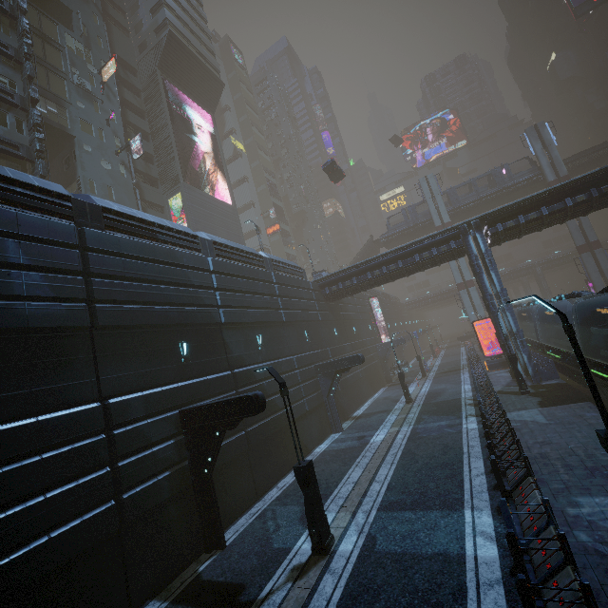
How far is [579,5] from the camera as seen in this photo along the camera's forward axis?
1891 inches

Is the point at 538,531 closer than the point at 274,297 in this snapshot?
Yes

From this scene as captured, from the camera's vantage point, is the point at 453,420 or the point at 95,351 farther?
the point at 453,420

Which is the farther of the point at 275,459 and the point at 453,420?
the point at 453,420

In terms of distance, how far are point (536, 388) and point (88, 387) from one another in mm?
23921

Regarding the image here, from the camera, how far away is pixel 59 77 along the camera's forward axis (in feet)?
85.1

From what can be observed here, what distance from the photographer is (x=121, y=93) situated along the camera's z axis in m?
33.5

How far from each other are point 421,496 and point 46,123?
113 feet

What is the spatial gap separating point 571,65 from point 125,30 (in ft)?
312

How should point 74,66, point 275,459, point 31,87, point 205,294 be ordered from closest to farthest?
1. point 205,294
2. point 275,459
3. point 31,87
4. point 74,66

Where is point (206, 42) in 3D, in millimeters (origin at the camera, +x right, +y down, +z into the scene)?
(-13493, -36267, 42125)

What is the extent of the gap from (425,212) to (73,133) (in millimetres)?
47861

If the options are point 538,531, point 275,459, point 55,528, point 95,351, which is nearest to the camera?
point 538,531

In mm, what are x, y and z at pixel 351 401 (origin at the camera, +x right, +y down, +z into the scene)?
(4119, 8528, 26625)

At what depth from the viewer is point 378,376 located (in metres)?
36.1

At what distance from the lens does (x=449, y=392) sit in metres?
24.4

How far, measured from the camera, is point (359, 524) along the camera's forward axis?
9883mm

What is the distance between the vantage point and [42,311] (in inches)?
343

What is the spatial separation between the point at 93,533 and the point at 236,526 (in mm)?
5474

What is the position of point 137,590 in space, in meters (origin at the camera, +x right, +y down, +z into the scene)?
(-4.82, 8.29, 8.80)

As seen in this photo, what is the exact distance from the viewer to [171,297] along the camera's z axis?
12867 millimetres

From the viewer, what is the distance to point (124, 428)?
968 cm

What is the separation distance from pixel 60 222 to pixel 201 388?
7.73m
